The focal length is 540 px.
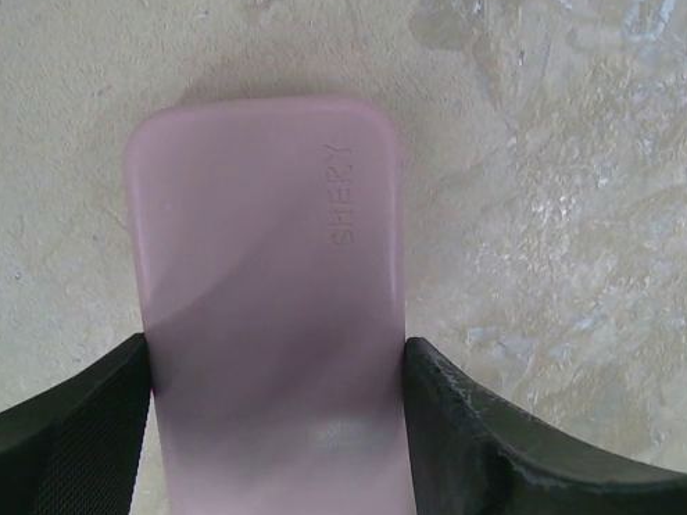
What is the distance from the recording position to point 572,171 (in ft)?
0.552

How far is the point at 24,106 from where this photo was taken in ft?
0.485

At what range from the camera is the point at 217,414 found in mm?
129

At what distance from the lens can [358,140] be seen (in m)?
0.120

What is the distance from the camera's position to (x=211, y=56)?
0.493 feet

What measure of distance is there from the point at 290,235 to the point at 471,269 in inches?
2.88

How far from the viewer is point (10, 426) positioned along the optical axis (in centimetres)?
8.0

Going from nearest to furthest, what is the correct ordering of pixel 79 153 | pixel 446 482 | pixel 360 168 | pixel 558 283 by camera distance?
pixel 446 482 < pixel 360 168 < pixel 79 153 < pixel 558 283

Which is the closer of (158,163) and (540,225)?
(158,163)

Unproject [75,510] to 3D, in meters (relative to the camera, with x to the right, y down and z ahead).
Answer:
(-0.044, 0.041, 0.085)

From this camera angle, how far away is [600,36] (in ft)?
0.525

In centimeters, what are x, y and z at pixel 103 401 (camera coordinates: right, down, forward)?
(-4.6, 2.7, 9.9)

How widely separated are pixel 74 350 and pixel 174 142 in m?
0.088

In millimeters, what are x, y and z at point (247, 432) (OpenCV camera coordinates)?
(-23, 43, 130)

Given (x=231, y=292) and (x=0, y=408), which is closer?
(x=231, y=292)

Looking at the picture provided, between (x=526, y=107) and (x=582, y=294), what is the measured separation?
0.206 ft

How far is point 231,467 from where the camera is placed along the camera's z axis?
13.2 centimetres

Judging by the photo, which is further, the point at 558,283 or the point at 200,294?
the point at 558,283

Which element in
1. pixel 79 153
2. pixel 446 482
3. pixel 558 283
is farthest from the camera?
pixel 558 283

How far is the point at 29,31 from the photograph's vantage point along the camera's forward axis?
0.471 feet

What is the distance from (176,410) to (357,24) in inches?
4.50

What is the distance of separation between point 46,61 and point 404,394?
0.133 meters

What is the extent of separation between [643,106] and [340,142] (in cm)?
10.3
